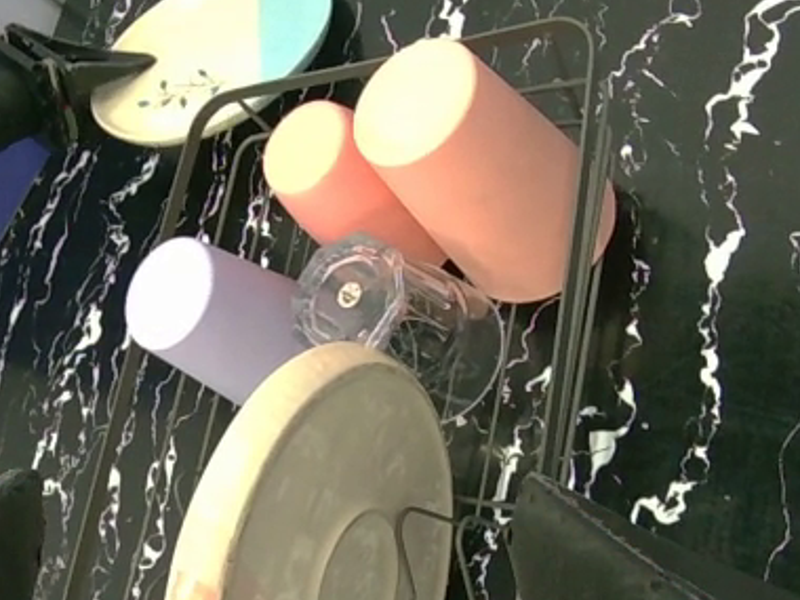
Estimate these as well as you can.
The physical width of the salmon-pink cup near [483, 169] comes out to 0.069 m.
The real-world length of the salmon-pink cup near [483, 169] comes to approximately 0.127 m.
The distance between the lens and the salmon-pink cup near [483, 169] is 0.348 m.
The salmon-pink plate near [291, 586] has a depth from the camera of 0.301 m.
